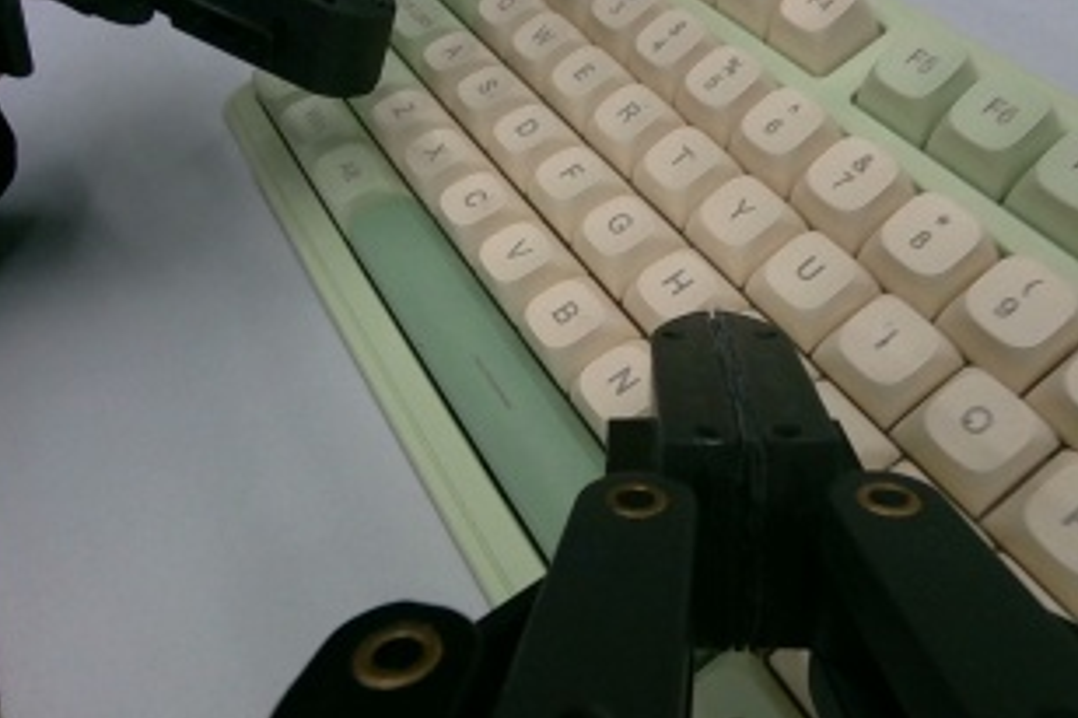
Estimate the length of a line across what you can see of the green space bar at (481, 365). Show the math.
Actual size ≈ 1.7 cm
Endpoints: (442, 391), (521, 340)
Size in the image = √((521 - 442)² + (391 - 340)²) = 94 px
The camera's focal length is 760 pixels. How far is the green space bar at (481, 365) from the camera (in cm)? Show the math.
Distance from the camera = focal length · actual size / size in the image = 760 · 1.7 / 94 = 13.7 cm
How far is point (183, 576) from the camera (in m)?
0.160
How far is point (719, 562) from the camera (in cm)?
7.4
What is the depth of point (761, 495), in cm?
7.4
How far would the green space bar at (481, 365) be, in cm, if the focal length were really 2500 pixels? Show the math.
Distance from the camera = focal length · actual size / size in the image = 2500 · 1.7 / 94 = 45.2 cm
